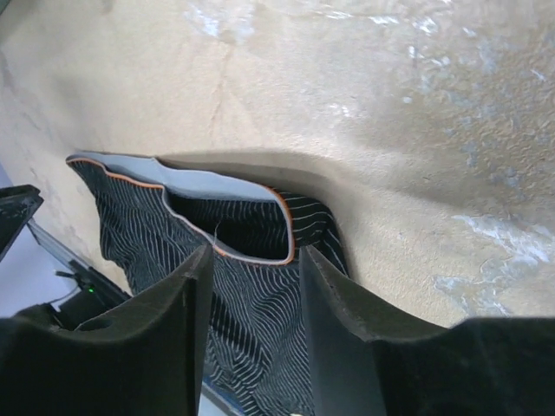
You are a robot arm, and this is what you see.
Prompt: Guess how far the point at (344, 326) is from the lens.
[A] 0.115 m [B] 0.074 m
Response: B

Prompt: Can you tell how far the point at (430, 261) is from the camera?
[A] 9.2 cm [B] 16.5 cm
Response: B

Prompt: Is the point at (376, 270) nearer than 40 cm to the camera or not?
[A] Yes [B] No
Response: A

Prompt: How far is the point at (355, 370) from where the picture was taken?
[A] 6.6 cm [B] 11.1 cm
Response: A

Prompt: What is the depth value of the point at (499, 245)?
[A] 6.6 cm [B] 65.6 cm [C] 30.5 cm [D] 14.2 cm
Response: D

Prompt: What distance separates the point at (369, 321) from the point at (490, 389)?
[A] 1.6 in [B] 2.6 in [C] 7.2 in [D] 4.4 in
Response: A

